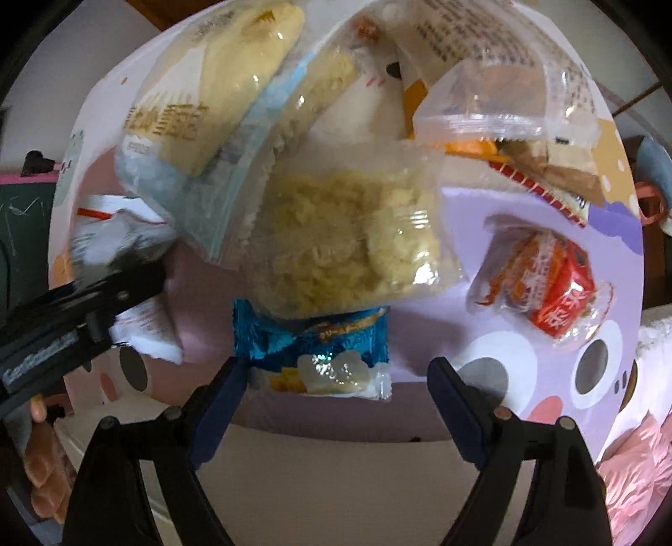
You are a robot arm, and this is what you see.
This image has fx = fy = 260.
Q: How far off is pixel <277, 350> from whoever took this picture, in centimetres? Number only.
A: 10.8
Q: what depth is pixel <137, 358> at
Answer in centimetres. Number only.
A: 15.3
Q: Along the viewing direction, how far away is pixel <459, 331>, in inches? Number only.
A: 4.7
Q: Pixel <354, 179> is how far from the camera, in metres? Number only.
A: 0.103
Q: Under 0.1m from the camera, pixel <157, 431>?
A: yes
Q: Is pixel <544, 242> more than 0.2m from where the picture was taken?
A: no
